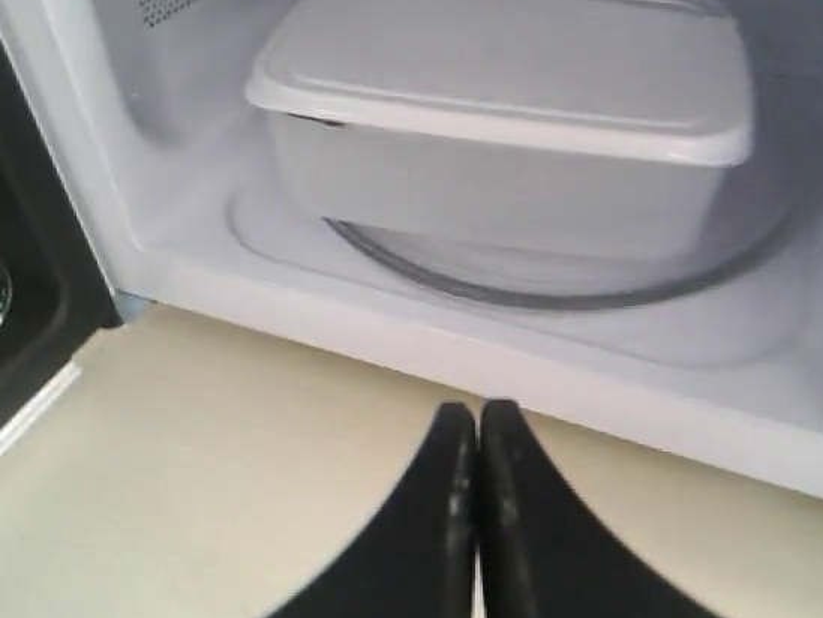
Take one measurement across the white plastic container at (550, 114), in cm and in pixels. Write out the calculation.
Physical size ≈ 18.1 cm
Opposite edges: (249, 84), (751, 133)
Apparent size = √((751 − 249)² + (133 − 84)²) = 504 px
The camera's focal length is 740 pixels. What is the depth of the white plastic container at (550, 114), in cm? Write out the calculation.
Depth = focal length × physical size / apparent size = 740 × 18.1 / 504 = 26.6 cm
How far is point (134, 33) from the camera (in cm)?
29.4
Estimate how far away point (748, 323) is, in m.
0.293
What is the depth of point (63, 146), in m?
0.273
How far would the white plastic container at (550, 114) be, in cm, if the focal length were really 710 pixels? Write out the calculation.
Depth = focal length × physical size / apparent size = 710 × 18.1 / 504 = 25.5 cm
